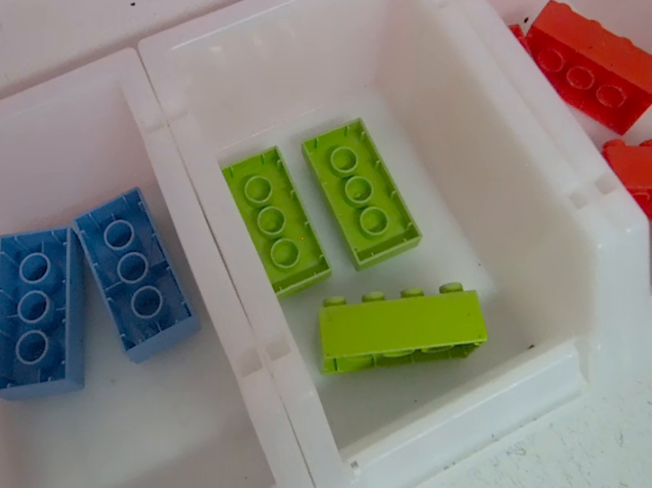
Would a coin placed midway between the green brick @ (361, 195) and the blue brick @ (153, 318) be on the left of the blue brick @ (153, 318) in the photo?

No

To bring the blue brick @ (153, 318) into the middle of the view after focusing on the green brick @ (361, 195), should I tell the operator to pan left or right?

Left

